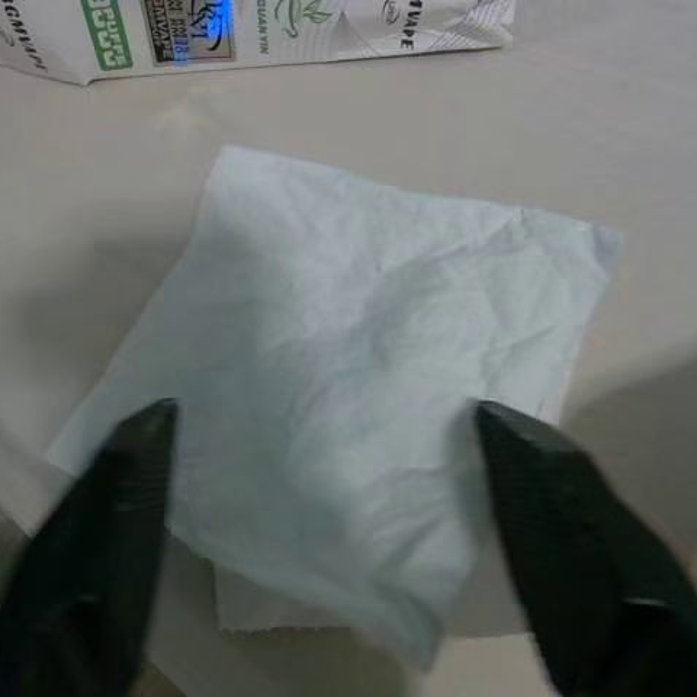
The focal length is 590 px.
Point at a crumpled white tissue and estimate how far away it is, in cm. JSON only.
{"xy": [360, 398], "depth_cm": 12.1}
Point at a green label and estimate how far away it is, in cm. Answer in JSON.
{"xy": [106, 34], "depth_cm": 16.9}
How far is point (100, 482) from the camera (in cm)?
8.3
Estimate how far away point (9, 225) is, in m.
0.164
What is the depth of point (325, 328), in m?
0.134
